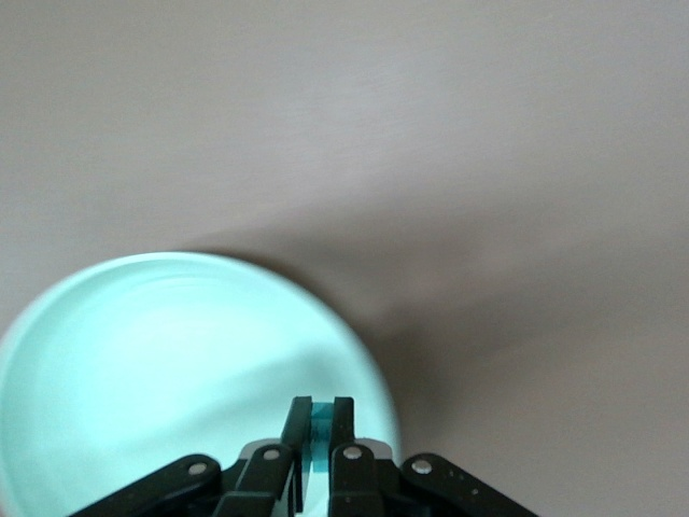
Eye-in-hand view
how far apart the teal letter located at (320, 423) and point (351, 333)
Tell me briefly.
Approximately 0.073 m.

How long would a straight line from point (387, 167) to point (229, 30) be? Tell me briefly.
Best guess: 0.097 m.

What's the range from the camera to the teal letter located at (320, 423)? Answer in a sentence.
That's 0.146 m.

